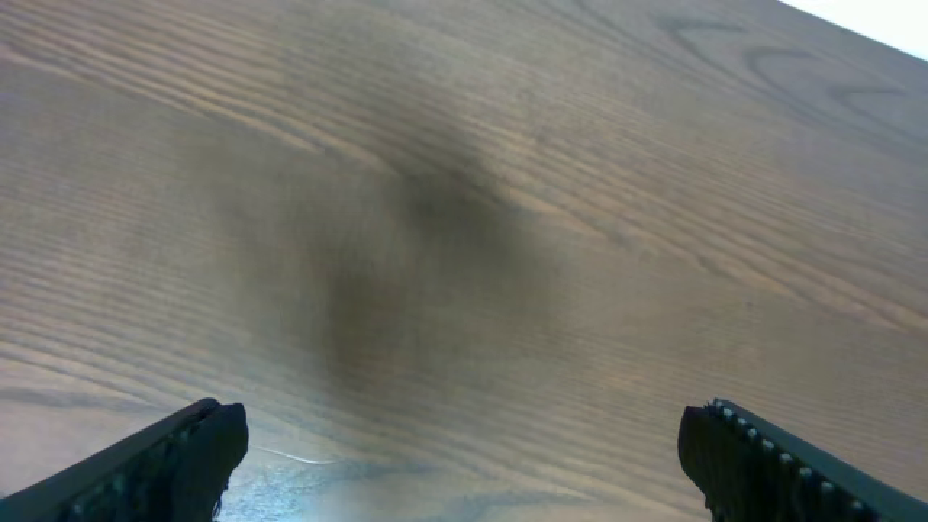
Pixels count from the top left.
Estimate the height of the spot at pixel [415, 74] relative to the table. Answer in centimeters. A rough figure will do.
0
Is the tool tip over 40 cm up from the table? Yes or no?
no
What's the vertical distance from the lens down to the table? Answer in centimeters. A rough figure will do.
30
